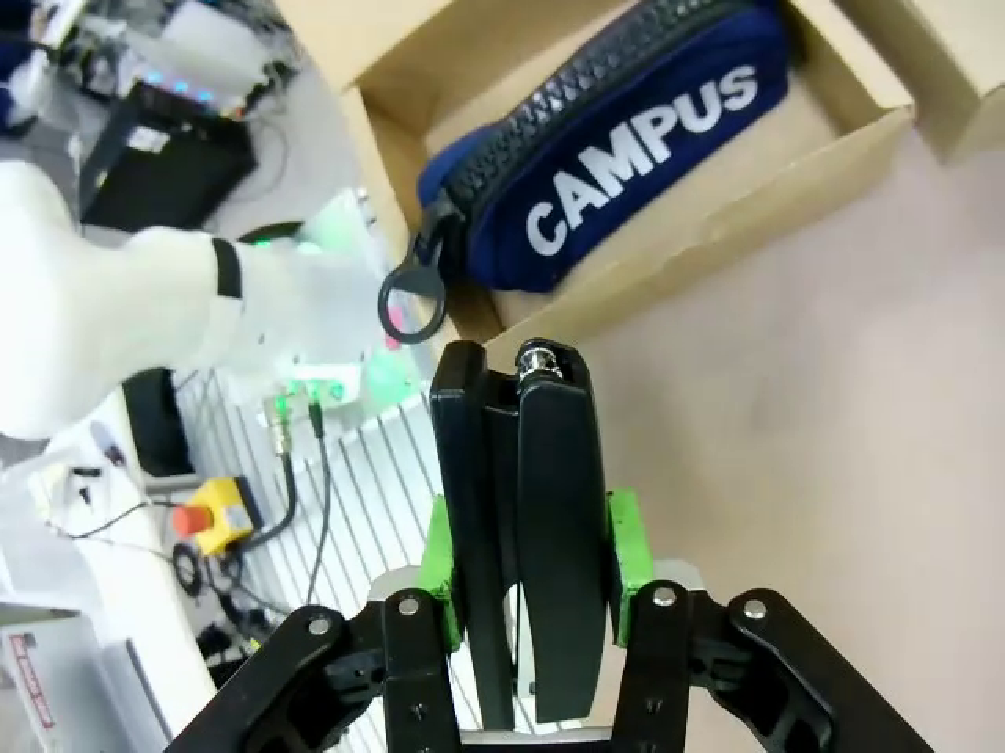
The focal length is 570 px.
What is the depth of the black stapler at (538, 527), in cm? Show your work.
Physical size ≈ 3.3 cm
Edges: (453, 540), (606, 518)
Size in the image = √((606 − 453)² + (540 − 518)²) = 155 px
Depth = focal length × physical size / size in the image = 570 × 3.3 / 155 = 12.1 cm
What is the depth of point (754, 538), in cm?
27.9
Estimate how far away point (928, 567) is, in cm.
23.3
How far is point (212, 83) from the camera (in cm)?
171.7
